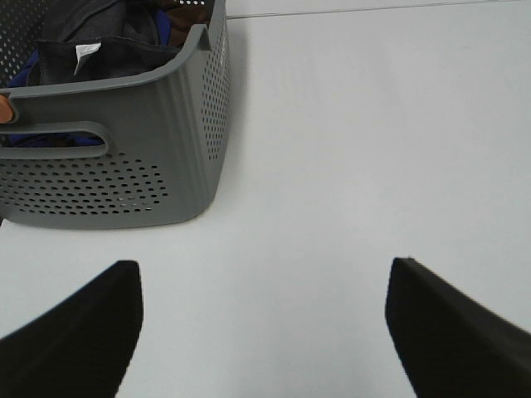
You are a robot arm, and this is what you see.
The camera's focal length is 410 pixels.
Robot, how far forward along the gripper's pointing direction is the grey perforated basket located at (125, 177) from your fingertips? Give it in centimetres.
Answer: 23 centimetres
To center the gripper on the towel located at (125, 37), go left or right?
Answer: Left
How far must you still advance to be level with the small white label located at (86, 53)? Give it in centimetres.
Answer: 33 centimetres
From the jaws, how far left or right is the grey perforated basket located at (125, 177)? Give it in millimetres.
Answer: 116 millimetres to the left
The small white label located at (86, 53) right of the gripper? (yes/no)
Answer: No
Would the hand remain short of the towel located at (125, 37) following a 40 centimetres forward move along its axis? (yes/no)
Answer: No
